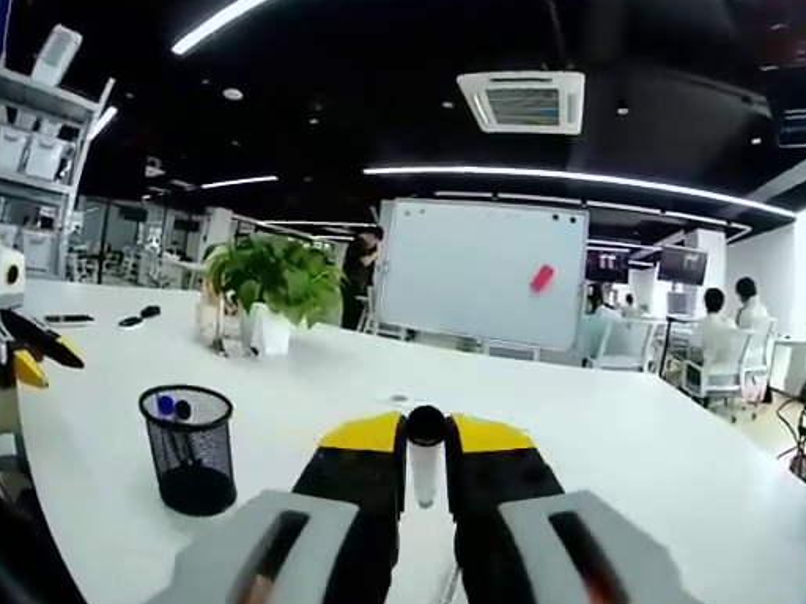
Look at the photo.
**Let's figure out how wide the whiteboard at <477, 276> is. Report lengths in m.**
0.620 metres

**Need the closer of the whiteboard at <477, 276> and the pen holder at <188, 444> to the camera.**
the pen holder

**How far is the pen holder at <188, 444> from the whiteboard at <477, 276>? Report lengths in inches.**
52.3 inches

